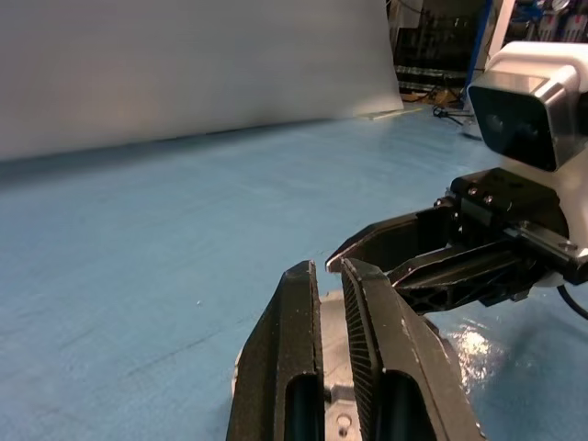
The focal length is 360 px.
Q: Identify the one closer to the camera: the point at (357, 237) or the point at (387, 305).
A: point at (387, 305)
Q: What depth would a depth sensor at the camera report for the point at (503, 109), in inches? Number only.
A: 5.7
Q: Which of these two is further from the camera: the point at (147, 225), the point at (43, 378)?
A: point at (147, 225)
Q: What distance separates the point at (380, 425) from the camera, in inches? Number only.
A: 2.6
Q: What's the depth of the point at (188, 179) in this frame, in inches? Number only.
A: 16.7
